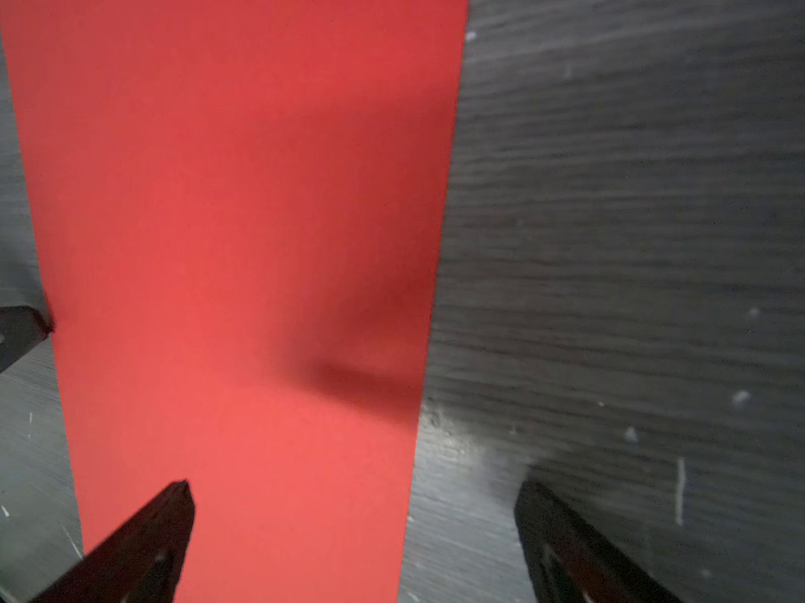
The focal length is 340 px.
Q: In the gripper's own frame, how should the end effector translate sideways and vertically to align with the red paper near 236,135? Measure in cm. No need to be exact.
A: To center the red paper near 236,135 on the tool axis, the gripper moves 4 cm to the left and 8 cm up.
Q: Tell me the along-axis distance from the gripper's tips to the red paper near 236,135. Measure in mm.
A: 59 mm from the fingertips.
